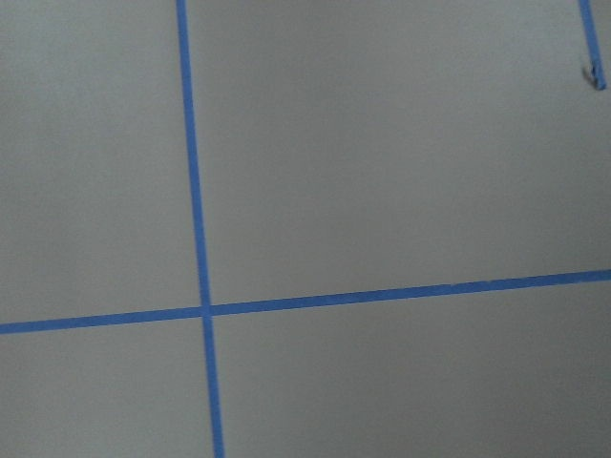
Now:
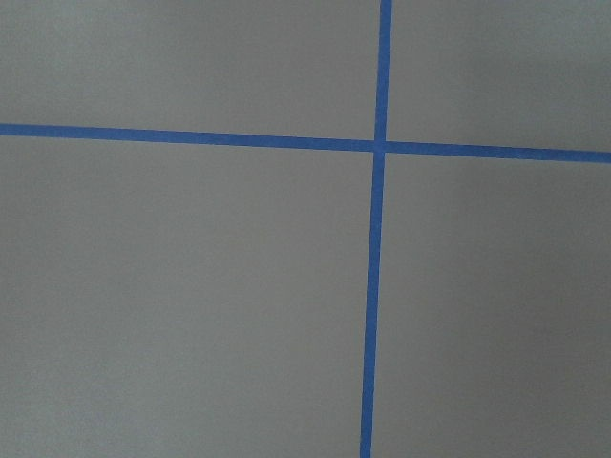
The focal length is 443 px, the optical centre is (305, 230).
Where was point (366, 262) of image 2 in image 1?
[207, 418]
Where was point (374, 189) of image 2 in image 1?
[206, 350]
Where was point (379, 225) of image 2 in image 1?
[214, 382]
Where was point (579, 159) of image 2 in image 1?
[387, 298]
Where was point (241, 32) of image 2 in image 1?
[78, 229]
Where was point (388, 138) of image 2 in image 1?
[213, 303]
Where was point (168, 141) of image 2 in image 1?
[26, 331]
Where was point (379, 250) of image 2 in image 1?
[217, 405]
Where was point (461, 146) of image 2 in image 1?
[278, 301]
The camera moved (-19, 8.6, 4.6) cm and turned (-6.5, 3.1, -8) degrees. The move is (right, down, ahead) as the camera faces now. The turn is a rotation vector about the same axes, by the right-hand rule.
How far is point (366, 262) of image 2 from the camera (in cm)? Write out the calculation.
Match in image 1: (207, 418)
Lens distortion: small
Without the rotation = (207, 418) rotated by (6.5, -3.1, 8) degrees = (165, 347)
Parallax in x = 165 - 366 = -201 px
Pixels from centre = 165 - 305 = -140 px
Depth = (focal length * move right - pixels from centre * move ahead) / parallax = (443 * (-19) - (-140) * 4.6) / (-201) = (-8417 - (-644)) / (-201) = -7773 / (-201) = 38.7 cm
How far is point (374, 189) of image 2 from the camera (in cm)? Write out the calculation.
Match in image 1: (206, 350)
Lens distortion: small
Without the rotation = (206, 350) rotated by (6.5, -3.1, 8) degrees = (171, 283)
Parallax in x = 171 - 374 = -203 px
Pixels from centre = 171 - 305 = -134 px
Depth = (focal length * move right - pixels from centre * move ahead) / parallax = (443 * (-19) - (-134) * 4.6) / (-203) = (-8417 - (-616.4)) / (-203) = -7800.6 / (-203) = 38.4 cm
